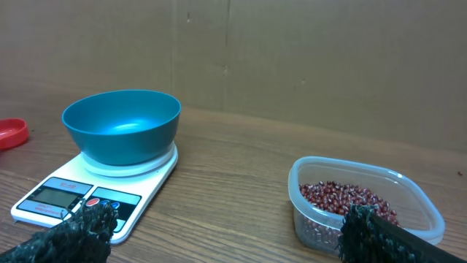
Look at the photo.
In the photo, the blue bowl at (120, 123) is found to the left of the gripper.
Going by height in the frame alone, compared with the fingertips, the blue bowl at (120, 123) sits higher.
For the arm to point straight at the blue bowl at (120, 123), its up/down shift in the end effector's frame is 3.7 in down.
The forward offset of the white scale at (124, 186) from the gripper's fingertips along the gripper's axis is 7.5 in.
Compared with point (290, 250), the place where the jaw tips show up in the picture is higher.
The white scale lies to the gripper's left.
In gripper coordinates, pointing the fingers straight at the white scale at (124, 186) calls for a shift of 5.9 in to the left and 5.3 in down.
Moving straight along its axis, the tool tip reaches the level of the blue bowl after 12.7 in.
